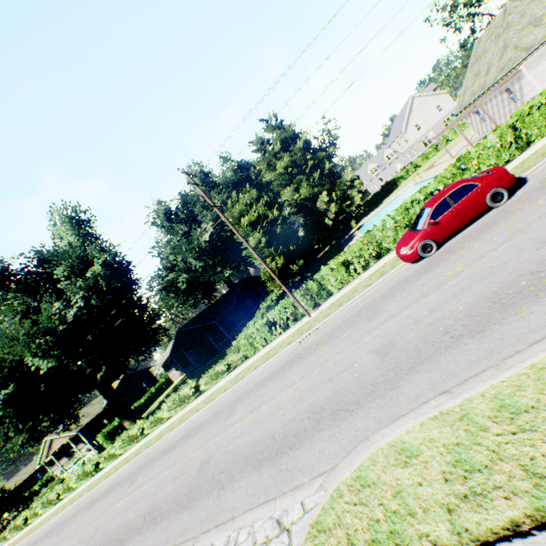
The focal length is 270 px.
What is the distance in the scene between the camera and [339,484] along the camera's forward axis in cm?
504

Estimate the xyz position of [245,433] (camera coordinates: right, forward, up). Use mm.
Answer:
(-1007, 9914, -5840)

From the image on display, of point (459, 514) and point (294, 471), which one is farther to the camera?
point (294, 471)

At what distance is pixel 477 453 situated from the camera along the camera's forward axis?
12.5 ft

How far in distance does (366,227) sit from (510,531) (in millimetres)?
42337

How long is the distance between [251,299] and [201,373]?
40.6 feet

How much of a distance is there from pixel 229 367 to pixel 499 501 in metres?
19.0

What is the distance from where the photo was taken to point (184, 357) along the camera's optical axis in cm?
4356

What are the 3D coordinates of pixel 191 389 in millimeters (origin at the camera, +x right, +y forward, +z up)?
(-6370, 21344, -9104)

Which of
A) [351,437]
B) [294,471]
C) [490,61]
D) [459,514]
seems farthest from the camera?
[490,61]

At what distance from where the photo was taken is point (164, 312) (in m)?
74.2

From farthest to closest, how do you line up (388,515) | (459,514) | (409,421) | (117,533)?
(117,533) → (409,421) → (388,515) → (459,514)

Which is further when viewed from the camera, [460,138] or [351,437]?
[460,138]

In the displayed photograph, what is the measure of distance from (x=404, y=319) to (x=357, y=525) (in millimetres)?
5734

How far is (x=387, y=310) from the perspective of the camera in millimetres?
9922

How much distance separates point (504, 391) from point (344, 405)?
12.1ft

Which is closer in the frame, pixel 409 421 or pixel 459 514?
pixel 459 514

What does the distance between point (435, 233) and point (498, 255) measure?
3.53 m

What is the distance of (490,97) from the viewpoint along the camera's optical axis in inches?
960

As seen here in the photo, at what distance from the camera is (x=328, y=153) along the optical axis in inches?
1928

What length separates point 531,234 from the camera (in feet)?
24.5

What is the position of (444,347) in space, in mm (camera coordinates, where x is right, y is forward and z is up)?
(3899, 6223, -1702)

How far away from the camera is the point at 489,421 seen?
4.04 m
